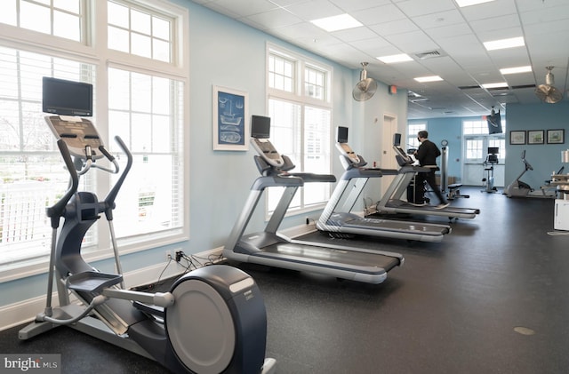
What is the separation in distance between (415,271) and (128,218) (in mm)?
3154

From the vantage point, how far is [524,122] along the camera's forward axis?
12.8 meters

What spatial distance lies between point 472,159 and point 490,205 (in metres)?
7.09

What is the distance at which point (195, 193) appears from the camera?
181 inches

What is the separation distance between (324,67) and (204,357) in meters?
5.85

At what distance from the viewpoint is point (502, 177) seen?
53.9ft

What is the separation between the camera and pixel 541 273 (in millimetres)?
4406

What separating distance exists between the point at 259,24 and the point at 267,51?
0.44 metres

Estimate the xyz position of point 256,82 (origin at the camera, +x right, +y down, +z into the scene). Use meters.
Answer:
(-0.38, -1.44, 5.45)

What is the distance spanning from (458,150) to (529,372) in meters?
15.6

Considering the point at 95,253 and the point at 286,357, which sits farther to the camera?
the point at 95,253

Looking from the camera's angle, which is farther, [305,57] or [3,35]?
[305,57]

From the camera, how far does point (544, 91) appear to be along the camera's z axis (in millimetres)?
7832

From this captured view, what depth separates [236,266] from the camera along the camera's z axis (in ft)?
15.6

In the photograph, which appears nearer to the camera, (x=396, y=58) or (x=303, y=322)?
(x=303, y=322)

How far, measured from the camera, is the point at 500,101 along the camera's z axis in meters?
12.2

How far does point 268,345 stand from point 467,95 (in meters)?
10.4

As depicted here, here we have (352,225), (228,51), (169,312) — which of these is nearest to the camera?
(169,312)

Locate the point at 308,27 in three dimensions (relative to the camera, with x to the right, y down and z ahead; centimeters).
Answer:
(32, -217, 540)

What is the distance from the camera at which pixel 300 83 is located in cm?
645

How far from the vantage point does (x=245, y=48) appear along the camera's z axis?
5266 millimetres

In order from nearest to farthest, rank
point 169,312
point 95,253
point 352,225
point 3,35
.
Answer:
point 169,312 < point 3,35 < point 95,253 < point 352,225

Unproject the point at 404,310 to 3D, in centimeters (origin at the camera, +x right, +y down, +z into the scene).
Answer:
(102, 105, 337)
